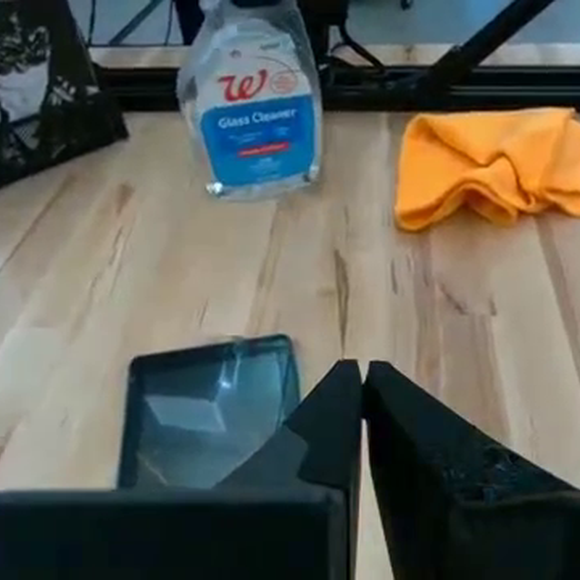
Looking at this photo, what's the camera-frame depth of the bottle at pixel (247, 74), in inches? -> 15.1in
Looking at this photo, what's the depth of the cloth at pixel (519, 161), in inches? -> 17.2in
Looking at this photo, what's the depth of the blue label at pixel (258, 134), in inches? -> 16.4in
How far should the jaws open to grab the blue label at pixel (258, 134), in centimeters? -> 8.9cm
